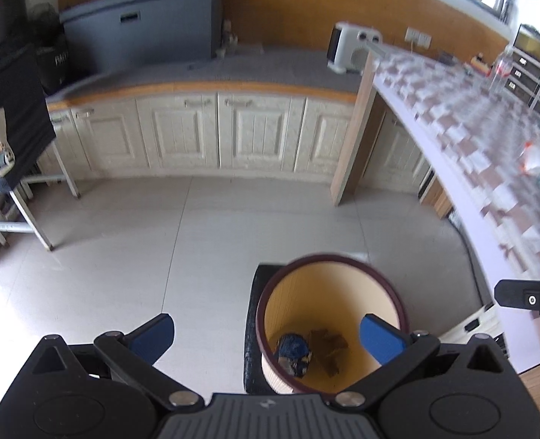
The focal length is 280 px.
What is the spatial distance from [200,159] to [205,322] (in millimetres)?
736

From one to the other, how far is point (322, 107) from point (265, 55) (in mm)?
397

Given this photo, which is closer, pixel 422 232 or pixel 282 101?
pixel 282 101

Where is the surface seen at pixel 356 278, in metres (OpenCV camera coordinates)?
(0.156, 0.104, 0.480)

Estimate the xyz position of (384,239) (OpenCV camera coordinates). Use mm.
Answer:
(509, 80, 1176)

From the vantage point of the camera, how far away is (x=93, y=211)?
1.152 meters

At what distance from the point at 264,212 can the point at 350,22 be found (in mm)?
1150

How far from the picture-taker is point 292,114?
1.091 metres

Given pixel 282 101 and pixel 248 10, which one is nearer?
pixel 282 101

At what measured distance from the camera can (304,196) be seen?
1.301 m

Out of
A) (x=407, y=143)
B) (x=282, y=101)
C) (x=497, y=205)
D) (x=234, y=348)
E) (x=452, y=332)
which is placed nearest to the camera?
(x=497, y=205)

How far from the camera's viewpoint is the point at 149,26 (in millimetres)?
912

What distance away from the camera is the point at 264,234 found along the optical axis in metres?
1.132

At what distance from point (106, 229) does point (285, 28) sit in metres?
1.340

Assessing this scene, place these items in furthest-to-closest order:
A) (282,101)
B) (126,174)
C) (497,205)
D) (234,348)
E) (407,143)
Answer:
(126,174) → (407,143) → (282,101) → (234,348) → (497,205)

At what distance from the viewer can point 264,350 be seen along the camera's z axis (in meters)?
0.357

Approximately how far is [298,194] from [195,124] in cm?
56.0

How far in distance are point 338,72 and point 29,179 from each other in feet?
5.354

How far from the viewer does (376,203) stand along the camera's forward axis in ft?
4.338

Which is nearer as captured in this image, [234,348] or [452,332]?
[452,332]

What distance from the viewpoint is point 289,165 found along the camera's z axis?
1.297 m

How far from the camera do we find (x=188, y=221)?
3.765 ft

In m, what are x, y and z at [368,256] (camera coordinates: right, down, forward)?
(0.409, 0.147, 1.107)
